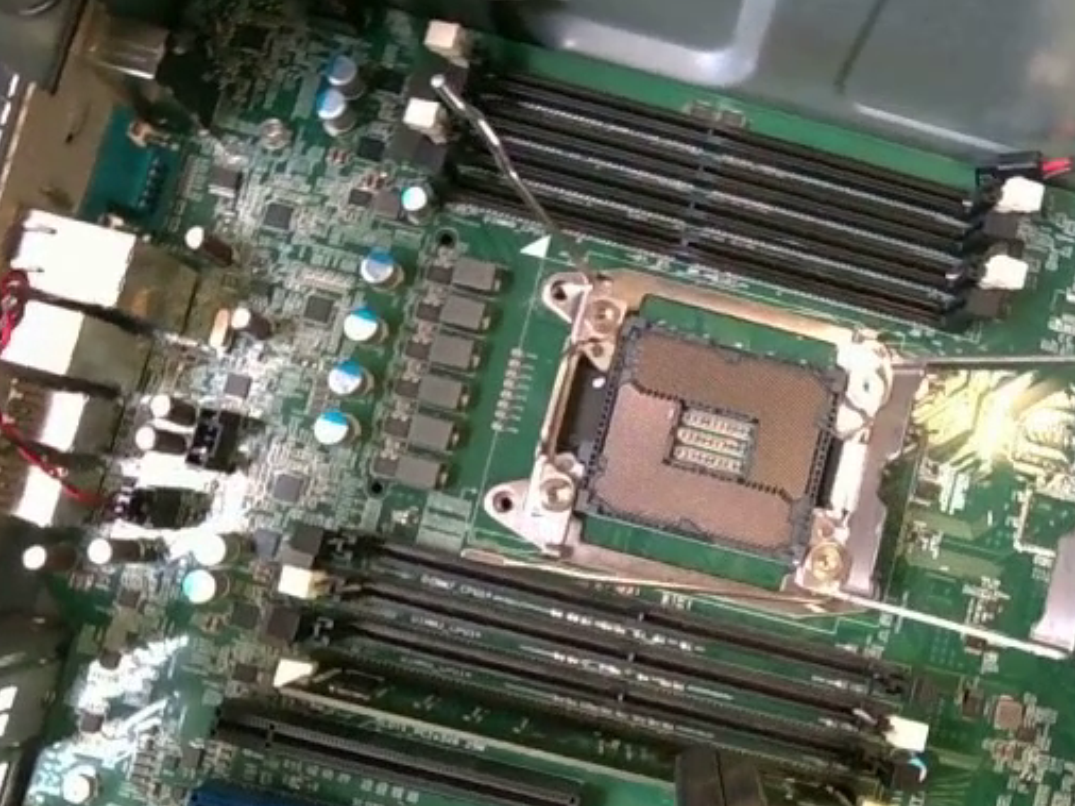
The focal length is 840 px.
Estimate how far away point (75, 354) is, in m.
0.18
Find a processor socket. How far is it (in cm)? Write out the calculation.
Location: (700, 437)
Edges: (604, 413), (823, 465)
Apparent span = sqrt((823 - 604)**2 + (465 - 413)**2) = 225 px
True span ~ 5.8 cm
Distance from the camera = focal length * true span / apparent span = 840 * 5.8 / 225 = 21.7 cm
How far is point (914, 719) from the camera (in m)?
0.21
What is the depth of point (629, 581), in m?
0.20
